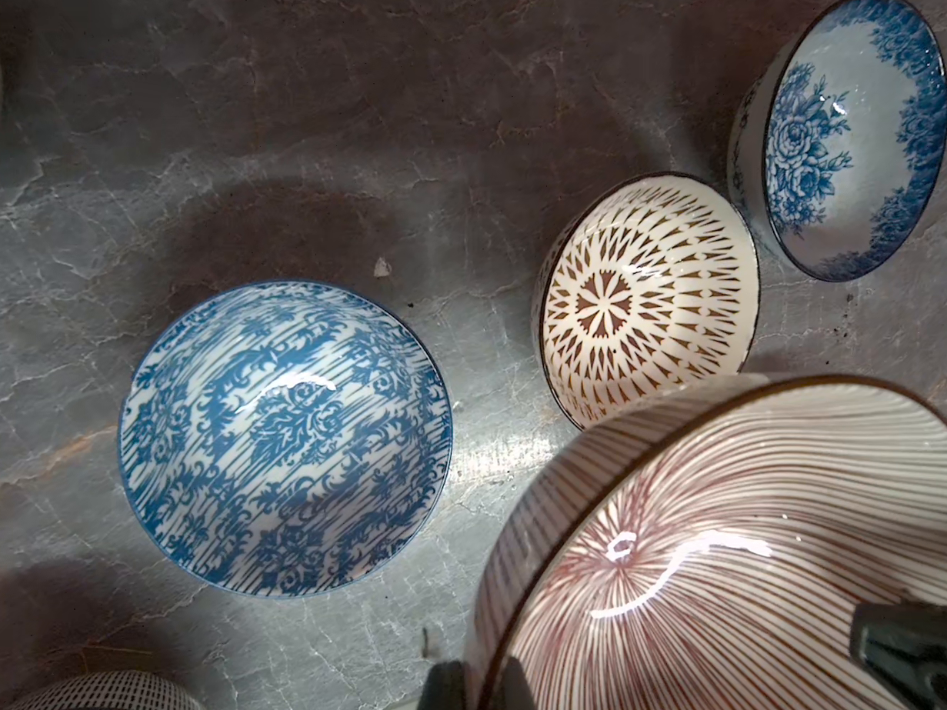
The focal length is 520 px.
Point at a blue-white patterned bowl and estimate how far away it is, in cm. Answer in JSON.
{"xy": [288, 402], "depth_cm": 23.6}
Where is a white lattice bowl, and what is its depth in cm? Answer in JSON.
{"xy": [647, 284], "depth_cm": 27.2}
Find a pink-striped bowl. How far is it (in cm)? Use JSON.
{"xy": [750, 505], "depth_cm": 13.2}
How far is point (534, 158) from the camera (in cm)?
25.4
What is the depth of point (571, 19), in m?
0.245
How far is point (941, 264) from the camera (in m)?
0.365
